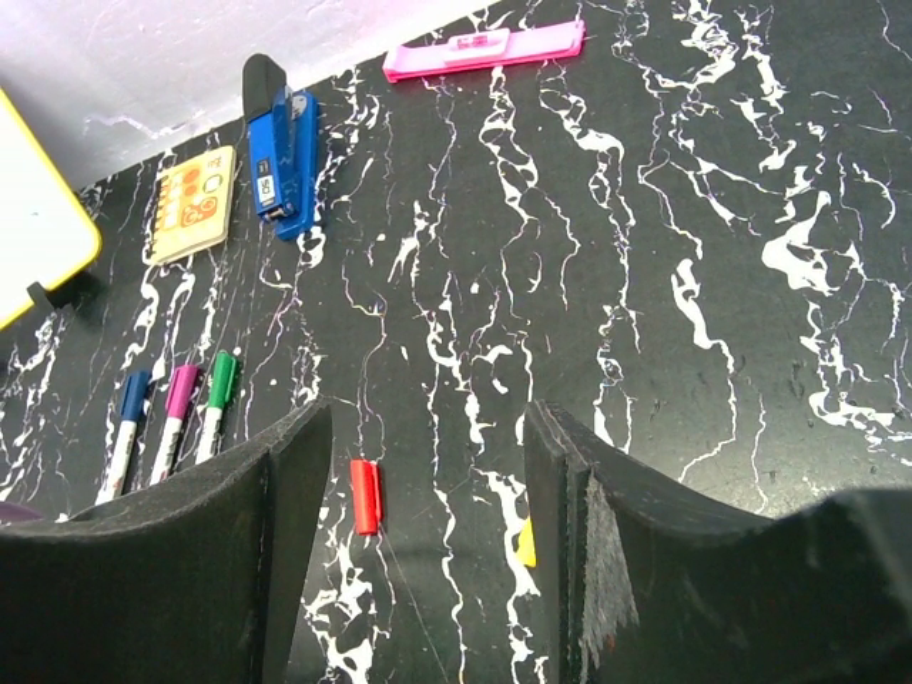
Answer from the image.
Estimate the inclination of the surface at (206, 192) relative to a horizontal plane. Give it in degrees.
4
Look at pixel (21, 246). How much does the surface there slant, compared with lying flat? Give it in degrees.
31
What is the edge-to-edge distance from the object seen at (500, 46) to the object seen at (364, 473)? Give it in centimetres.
30
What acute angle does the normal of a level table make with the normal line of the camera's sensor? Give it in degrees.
33
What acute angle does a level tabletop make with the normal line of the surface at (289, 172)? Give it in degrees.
0
